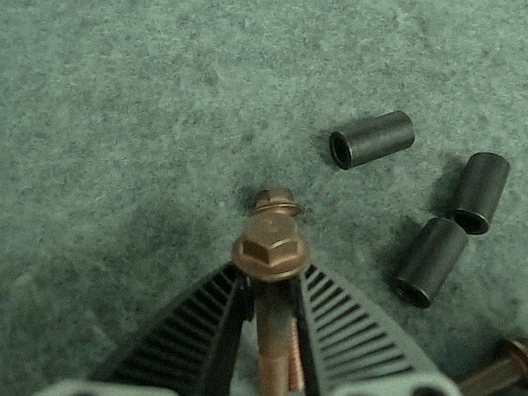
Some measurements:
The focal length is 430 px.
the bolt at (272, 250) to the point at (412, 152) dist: 12cm
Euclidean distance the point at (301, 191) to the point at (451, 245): 6cm
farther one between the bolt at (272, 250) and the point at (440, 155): The point at (440, 155)
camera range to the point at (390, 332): 9cm
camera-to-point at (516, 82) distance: 22cm
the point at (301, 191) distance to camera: 18cm
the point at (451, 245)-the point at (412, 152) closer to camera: The point at (451, 245)
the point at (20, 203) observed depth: 16cm
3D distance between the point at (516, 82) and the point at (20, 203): 24cm
